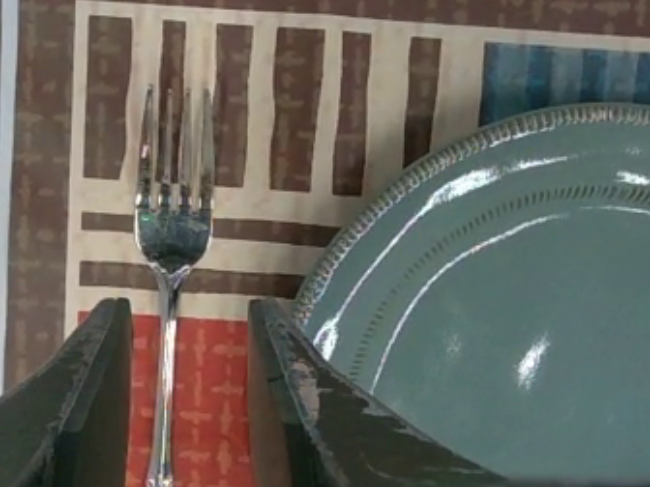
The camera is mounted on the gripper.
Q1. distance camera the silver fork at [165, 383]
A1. It's roughly 0.293 metres from the lens.

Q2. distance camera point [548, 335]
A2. It's roughly 0.306 metres from the lens.

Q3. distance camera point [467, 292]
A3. It's roughly 0.298 metres from the lens.

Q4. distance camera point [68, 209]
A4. It's roughly 0.281 metres from the lens.

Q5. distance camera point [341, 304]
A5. It's roughly 0.283 metres from the lens.

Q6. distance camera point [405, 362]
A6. It's roughly 0.298 metres from the lens.

